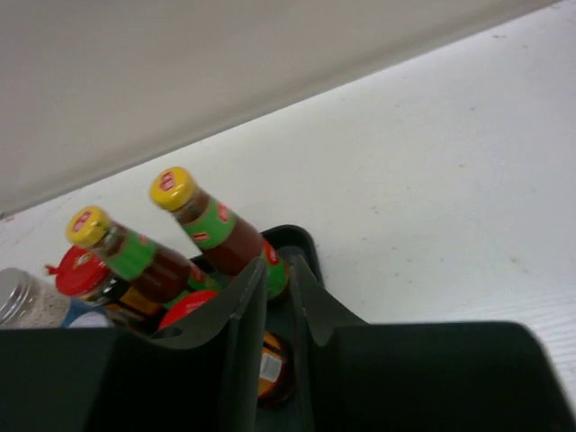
The real width of the yellow cap at (173, 188) is roughly 32 mm.
Of the yellow cap at (173, 188) and the yellow-capped bottle at (229, 242), the one with the larger depth is the yellow-capped bottle.
Weighing the red cap at (186, 301) against the red-capped jar at (85, 278) for camera distance, the nearer is the red cap.
